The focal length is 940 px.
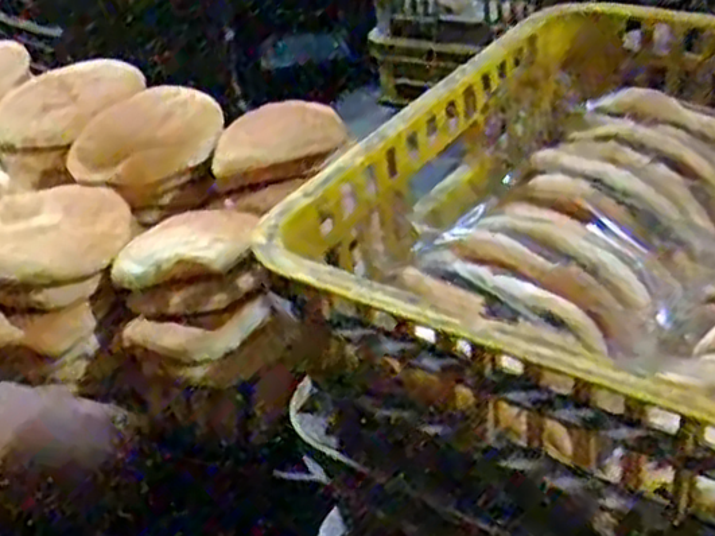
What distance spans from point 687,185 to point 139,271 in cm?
45.2

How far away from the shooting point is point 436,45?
6.171 ft

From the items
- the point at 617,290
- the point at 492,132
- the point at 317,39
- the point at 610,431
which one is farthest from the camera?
the point at 317,39

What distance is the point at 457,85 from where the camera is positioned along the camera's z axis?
683mm

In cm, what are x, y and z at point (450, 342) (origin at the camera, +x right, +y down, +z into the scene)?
(4.5, 3.6, 46.0)

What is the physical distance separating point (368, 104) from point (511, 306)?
1581 millimetres

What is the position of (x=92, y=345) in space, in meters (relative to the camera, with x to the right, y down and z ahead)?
(-0.246, 0.072, 0.878)

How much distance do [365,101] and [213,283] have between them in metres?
1.35

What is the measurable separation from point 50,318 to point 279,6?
4.532 feet

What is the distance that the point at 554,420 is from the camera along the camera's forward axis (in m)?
0.45

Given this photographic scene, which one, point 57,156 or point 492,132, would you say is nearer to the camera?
point 492,132

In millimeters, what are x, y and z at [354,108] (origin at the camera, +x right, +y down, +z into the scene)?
(-6, -355, 2105)

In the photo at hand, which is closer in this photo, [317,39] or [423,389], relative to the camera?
[423,389]

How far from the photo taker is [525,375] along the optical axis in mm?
440

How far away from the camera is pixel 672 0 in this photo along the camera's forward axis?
2091mm

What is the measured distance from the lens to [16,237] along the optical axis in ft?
2.89

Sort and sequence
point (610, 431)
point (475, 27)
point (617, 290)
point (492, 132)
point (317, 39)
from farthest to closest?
point (317, 39), point (475, 27), point (492, 132), point (617, 290), point (610, 431)

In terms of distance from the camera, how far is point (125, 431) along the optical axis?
762 millimetres

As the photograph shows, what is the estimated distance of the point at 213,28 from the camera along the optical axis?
2200mm

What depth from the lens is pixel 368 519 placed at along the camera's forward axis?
0.60m

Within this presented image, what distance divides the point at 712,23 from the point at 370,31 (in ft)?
4.21

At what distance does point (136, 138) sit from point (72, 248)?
134 mm

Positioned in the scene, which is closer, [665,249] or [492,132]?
[665,249]
